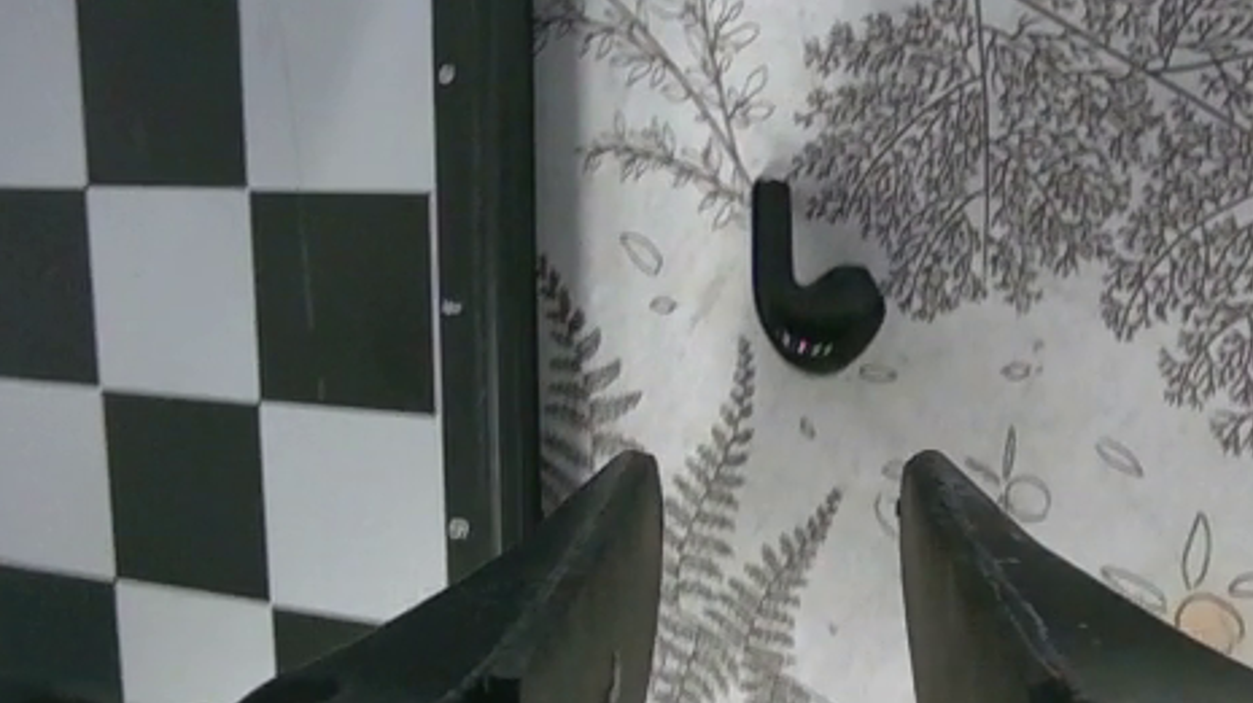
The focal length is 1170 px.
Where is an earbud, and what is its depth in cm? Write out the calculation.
Position in the image: (825, 319)
Edge pixels: (753, 238), (860, 352)
Apparent size = sqrt((860 - 753)**2 + (352 - 238)**2) = 156 px
Actual size ~ 2.4 cm
Depth = focal length * actual size / apparent size = 1170 * 2.4 / 156 = 18.0 cm
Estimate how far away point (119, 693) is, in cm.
21.5
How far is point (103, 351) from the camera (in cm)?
20.5
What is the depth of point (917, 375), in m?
0.180
